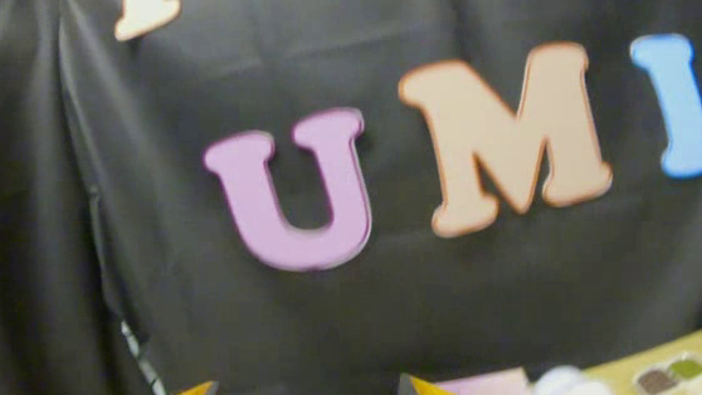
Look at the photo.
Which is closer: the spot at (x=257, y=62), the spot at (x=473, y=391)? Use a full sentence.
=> Of the spot at (x=257, y=62) and the spot at (x=473, y=391), nearest the camera position is the spot at (x=473, y=391).
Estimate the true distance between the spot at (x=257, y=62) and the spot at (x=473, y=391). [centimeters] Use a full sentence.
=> As the crow flies, the spot at (x=257, y=62) to the spot at (x=473, y=391) is 75 cm.
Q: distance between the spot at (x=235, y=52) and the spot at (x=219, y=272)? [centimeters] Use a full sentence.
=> The 3D distance between the spot at (x=235, y=52) and the spot at (x=219, y=272) comes to 52 cm.
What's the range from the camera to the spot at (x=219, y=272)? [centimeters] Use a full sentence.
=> The camera sees the spot at (x=219, y=272) at a depth of 82 cm.
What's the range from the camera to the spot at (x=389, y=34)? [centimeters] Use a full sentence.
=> Looking through the camera, the spot at (x=389, y=34) is about 68 cm away.
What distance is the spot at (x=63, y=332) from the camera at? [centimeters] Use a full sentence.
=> Measured from the camera, the spot at (x=63, y=332) is 66 cm away.
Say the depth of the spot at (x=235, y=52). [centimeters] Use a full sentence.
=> The range from the camera to the spot at (x=235, y=52) is 73 cm.
